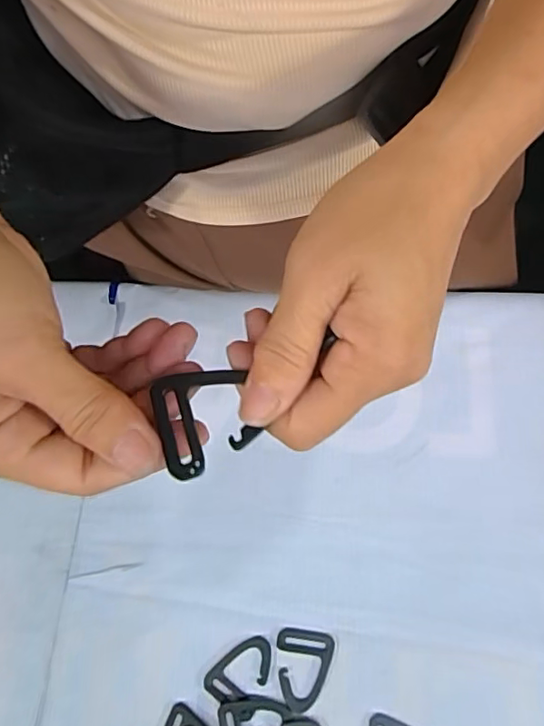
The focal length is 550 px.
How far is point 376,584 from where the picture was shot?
1.236 ft

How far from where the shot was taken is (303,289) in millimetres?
175

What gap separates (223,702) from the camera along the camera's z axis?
0.365 meters

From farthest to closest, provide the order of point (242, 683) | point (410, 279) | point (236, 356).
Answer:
point (242, 683) > point (236, 356) > point (410, 279)

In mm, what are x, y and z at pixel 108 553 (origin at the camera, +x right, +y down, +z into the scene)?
(-109, 127, 393)

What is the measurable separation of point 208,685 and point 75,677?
0.086m

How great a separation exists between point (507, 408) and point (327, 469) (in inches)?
5.41

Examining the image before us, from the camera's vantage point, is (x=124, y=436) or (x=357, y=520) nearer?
(x=124, y=436)

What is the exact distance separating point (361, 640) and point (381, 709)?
38 mm

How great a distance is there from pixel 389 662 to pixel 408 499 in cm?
10.0

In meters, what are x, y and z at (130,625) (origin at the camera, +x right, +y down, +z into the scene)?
(-0.091, 0.169, 0.381)

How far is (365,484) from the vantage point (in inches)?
15.41

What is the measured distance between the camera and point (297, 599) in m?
0.376

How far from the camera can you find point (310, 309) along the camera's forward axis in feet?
0.574

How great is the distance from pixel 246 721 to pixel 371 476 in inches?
6.57

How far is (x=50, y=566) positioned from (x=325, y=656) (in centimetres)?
19.4

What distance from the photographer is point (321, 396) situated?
0.603 feet

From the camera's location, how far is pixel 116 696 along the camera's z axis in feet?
1.220

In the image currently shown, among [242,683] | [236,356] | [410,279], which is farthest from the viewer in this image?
[242,683]

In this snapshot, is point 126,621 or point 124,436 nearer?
point 124,436

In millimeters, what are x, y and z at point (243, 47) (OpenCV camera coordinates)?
(-11, -129, 213)

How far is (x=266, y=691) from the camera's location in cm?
36.5
